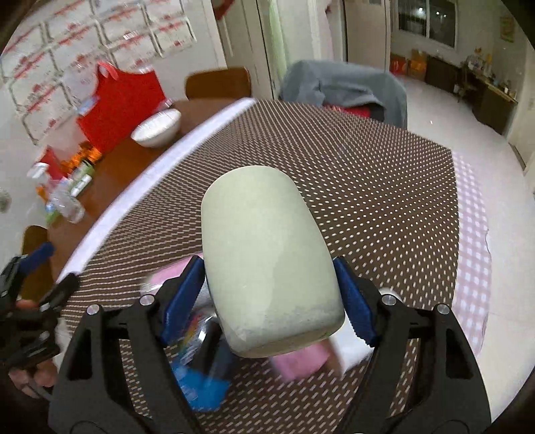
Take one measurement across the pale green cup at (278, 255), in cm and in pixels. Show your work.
True size ≈ 6.5 cm
Edge pixels: (206, 279), (324, 240)
Size in pixels = sqrt((324 - 206)^2 + (279 - 240)^2) = 124 px
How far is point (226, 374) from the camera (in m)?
0.154
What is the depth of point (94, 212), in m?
0.417
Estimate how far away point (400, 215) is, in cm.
28.4
